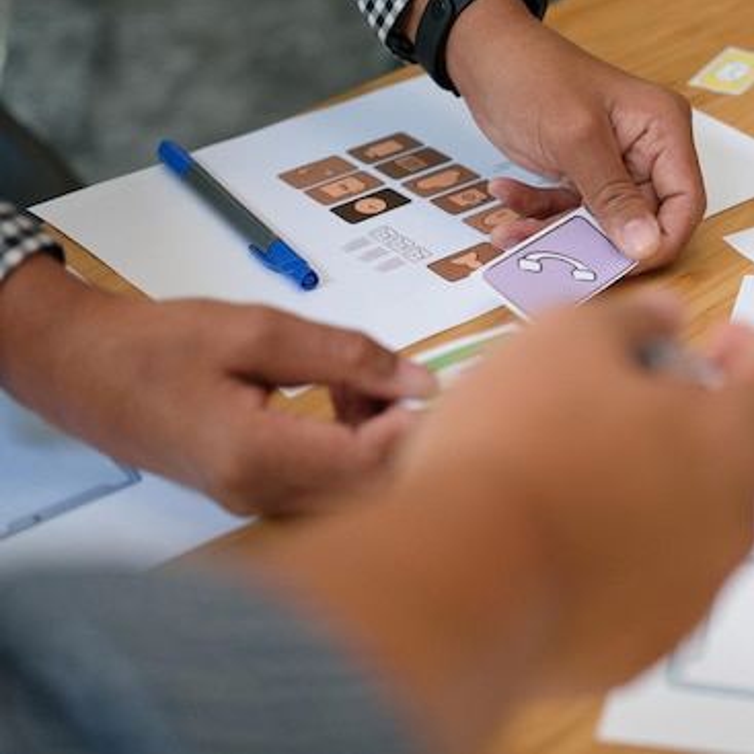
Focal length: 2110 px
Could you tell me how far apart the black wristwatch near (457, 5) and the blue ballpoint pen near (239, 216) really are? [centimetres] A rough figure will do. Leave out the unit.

15

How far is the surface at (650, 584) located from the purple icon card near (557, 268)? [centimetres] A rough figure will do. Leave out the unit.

30

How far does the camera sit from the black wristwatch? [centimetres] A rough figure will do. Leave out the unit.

104

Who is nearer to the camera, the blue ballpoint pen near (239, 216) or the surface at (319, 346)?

surface at (319, 346)

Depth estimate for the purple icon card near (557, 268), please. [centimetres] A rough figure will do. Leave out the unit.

94

